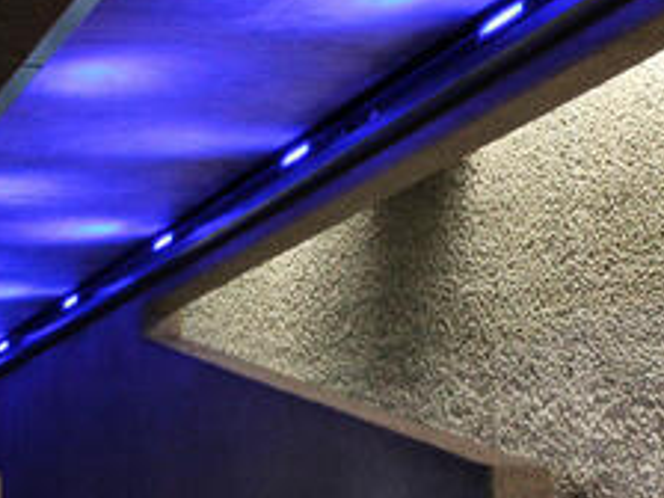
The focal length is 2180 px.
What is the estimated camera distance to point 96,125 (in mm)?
10293

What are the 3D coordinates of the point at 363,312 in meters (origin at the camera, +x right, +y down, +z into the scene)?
(0.22, 0.45, 15.53)

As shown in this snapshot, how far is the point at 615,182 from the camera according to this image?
12.5 m

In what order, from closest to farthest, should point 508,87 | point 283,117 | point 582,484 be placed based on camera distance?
point 508,87
point 283,117
point 582,484

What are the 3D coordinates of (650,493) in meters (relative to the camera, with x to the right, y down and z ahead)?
(1.74, 1.34, 12.10)

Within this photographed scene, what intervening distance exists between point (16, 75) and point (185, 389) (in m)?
5.17

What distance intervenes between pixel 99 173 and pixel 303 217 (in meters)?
1.13

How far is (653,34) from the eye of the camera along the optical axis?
8013mm

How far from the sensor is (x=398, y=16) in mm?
8735

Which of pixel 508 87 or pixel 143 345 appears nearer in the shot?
pixel 508 87

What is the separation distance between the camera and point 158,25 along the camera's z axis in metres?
8.66

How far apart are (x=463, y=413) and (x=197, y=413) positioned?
185 centimetres

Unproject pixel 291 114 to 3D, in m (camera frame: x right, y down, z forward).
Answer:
(-0.19, -0.64, 10.32)

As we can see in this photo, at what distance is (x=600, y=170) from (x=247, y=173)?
2.24 meters

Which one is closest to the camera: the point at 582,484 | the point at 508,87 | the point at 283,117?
the point at 508,87

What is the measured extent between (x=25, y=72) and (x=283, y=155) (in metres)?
2.56

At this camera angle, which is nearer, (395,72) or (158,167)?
(395,72)

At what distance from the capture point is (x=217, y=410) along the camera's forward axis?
513 inches

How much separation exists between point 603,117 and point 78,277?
4.14m

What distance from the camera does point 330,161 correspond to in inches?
410

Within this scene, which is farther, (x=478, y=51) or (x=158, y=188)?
(x=158, y=188)

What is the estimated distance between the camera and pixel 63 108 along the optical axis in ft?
32.4

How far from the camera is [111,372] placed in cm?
1521
